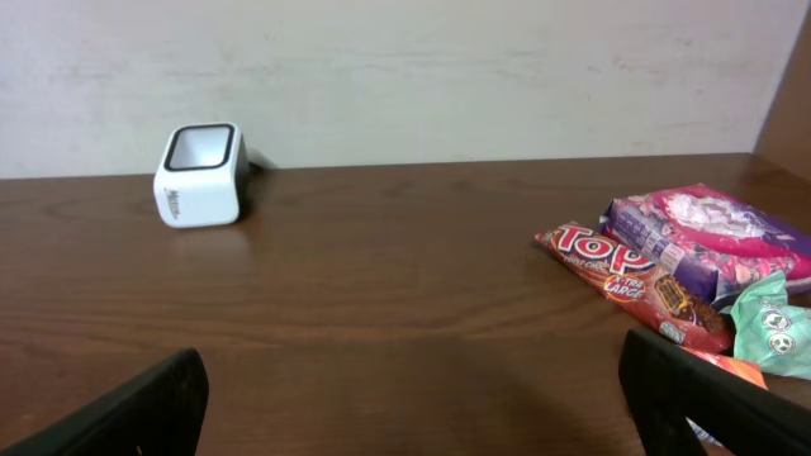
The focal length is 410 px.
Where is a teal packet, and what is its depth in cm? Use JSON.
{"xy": [773, 340], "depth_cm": 26.6}
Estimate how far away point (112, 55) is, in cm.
53.0
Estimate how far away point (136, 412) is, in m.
0.07
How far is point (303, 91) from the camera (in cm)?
56.0
